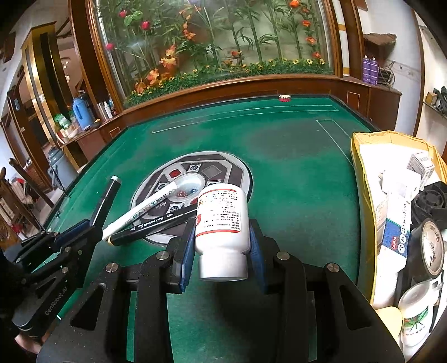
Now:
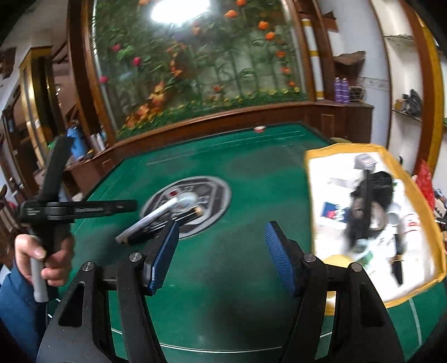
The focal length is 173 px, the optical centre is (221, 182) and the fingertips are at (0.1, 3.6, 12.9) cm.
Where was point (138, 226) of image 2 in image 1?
[125, 220]
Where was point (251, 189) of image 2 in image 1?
[276, 174]
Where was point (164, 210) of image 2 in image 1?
[160, 198]
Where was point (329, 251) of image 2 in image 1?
[383, 296]
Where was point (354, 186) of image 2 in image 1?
[412, 196]
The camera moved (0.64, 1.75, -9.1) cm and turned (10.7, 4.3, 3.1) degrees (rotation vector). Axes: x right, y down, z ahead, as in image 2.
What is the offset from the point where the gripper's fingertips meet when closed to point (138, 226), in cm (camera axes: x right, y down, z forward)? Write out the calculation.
Same point in image 1: (125, 220)
Lens distortion: significant, but it mostly cancels in the depth
Without the rotation = (125, 220) rotated by (-10.7, -4.3, -3.1) degrees = (103, 265)
Shift in y = 265 - 226 = 39 px
Pixels from centre = 265 - 182 = 83 px
Depth = (focal length * move down - pixels from centre * move ahead) / shift = (173 * 1.75 - 83 * (-9.1)) / 39 = (302.75 - (-755.3)) / 39 = 1058.05 / 39 = 27.1 cm
Right of the camera ≈ -14.5 cm
Down from the camera ≈ 7.7 cm
Offset = (right, down, depth) - fingertips = (-14.5, 7.7, 27.1) - (0.1, 3.6, 12.9) = (-14.6, 4.1, 14.2) cm
Between the fingers? no
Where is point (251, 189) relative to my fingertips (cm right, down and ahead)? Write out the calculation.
Same point in image 1: (276, 174)
Lens distortion: small
Without the rotation = (276, 174) rotated by (-10.7, -4.3, -3.1) degrees = (263, 204)
Shift in y = 204 - 189 = 15 px
Pixels from centre = 204 - 182 = 22 px
Depth = (focal length * move down - pixels from centre * move ahead) / shift = (173 * 1.75 - 22 * (-9.1)) / 15 = (302.75 - (-200.2)) / 15 = 502.95 / 15 = 33.5 cm
Right of the camera = (x - centre x) * depth / focal length = (251 - 221) * 33.5 / 173 = 5.8 cm
Down from the camera = (y - centre y) * depth / focal length = (189 - 182) * 33.5 / 173 = 1.4 cm
Offset = (right, down, depth) - fingertips = (5.8, 1.4, 33.5) - (0.1, 3.6, 12.9) = (5.7, -2.2, 20.6) cm
Between the fingers? no
